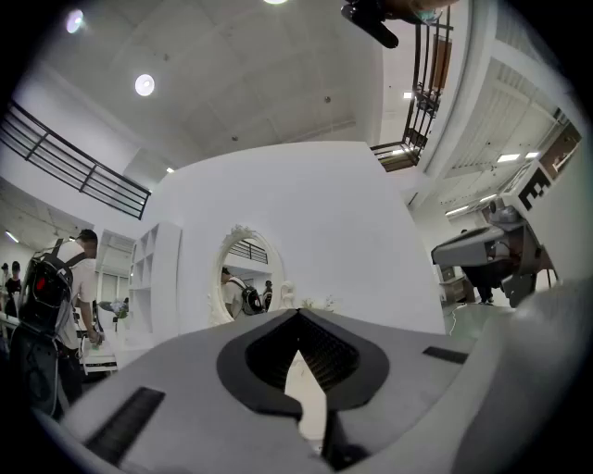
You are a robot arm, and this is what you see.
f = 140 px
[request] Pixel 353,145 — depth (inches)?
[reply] It's about 37.0 inches away.
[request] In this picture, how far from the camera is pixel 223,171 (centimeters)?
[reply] Its depth is about 134.6 centimeters.
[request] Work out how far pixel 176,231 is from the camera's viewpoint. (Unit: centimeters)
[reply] 118.4 centimeters from the camera.
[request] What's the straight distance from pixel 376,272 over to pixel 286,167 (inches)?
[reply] 38.6 inches or so.
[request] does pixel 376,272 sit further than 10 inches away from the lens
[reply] Yes.
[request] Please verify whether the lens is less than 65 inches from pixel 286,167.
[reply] Yes.
